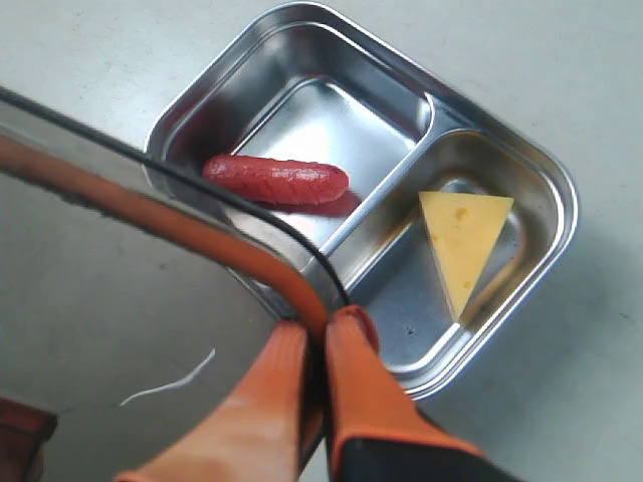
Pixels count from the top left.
What's the 3D distance the spot at column 526, row 326 to the red sausage @ column 275, row 182?
Answer: 170 mm.
Where along the depth axis is the yellow cheese @ column 461, row 236, counting from the camera?
Answer: 270 mm.
How far is the spot at column 106, row 79 to the steel lunch box @ column 544, row 176?
Answer: 337 mm.
Judging from the image, how far is the spot at column 569, row 245 from the yellow cheese @ column 461, row 236?
Answer: 56 mm.
Depth check: is the red sausage @ column 275, row 182 in front of the steel lunch box @ column 544, row 176 from the camera's point of view?
Answer: No.
the depth at the spot at column 526, row 326?
Answer: 282 mm.
